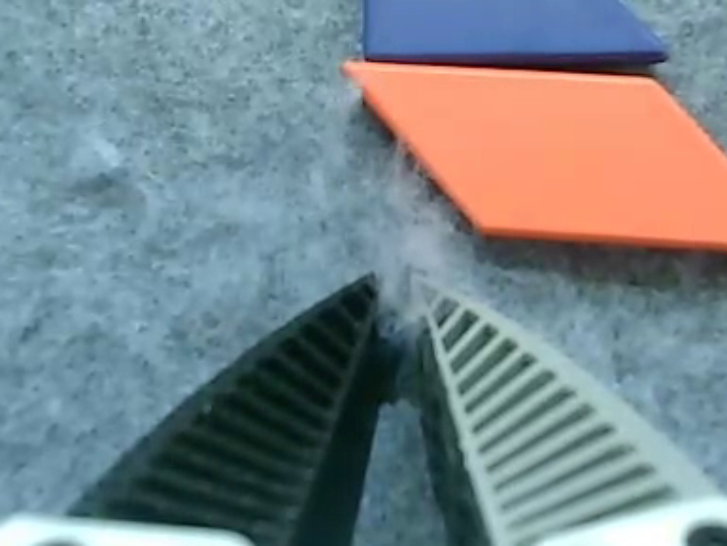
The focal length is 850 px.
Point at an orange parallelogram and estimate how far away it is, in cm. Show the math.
Position in the image: (542, 153)
Edges: (570, 240), (581, 75)
Size in the image = sqrt((581 - 570)**2 + (240 - 75)**2) = 165 px
True size ~ 2.5 cm
Depth = focal length * true size / size in the image = 850 * 2.5 / 165 = 12.9 cm
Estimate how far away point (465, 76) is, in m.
0.13
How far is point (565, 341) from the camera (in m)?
0.13
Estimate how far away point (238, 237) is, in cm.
13.6
